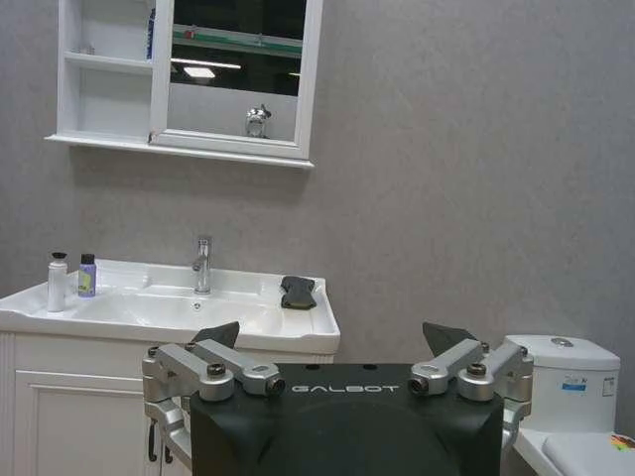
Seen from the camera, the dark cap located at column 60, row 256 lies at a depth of 3.1 feet.
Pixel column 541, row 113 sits 4.3 feet from the camera.
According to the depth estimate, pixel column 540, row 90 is 4.3 feet from the camera.
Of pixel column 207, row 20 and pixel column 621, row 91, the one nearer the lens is pixel column 207, row 20.
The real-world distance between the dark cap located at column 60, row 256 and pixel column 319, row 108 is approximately 2.9 feet.
